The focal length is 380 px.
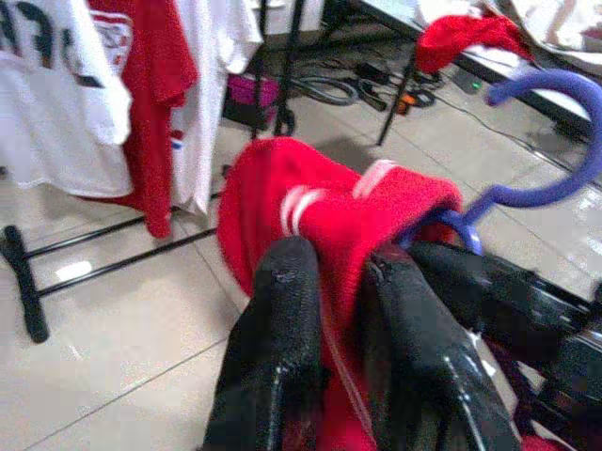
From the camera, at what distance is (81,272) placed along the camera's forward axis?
1.000 metres

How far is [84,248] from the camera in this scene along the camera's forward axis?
3.431 feet

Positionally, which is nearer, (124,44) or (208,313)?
(124,44)

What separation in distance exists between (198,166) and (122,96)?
285 millimetres

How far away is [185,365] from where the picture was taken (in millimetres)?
884

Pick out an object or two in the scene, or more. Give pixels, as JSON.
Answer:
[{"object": "hook", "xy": [594, 143]}]

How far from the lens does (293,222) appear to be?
0.341ft

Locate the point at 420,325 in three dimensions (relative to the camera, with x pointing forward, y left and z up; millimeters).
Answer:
(61, -19, -16)

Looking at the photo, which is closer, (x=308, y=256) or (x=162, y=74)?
(x=308, y=256)

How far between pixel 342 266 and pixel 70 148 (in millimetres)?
806

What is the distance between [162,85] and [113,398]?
2.162 feet

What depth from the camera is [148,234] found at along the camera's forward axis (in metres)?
1.111

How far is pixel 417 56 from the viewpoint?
2.206ft

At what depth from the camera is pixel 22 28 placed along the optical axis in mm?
561

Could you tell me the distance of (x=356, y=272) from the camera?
76 mm

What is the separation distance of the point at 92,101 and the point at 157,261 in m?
0.539

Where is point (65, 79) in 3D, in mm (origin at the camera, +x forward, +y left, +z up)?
(604, 380, 232)

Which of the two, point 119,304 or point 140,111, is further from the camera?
point 119,304
